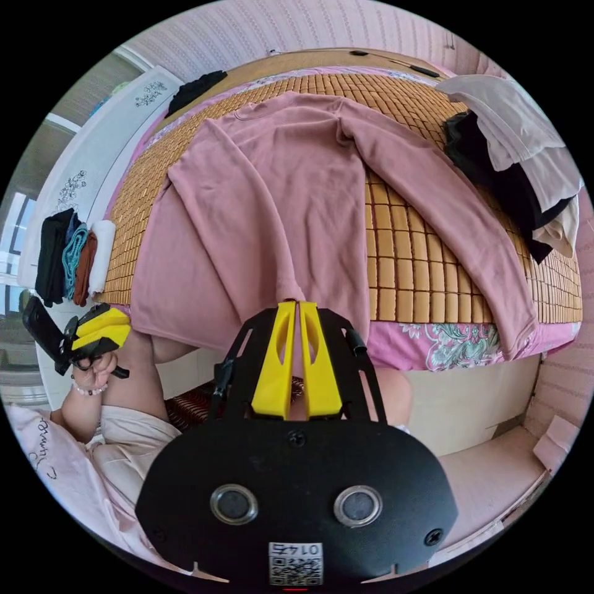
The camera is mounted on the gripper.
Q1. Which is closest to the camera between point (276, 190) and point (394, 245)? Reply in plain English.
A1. Point (394, 245) is closer.

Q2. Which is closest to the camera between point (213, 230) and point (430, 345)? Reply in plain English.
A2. Point (430, 345) is closer.

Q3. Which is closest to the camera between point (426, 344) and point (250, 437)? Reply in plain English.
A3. Point (250, 437) is closer.

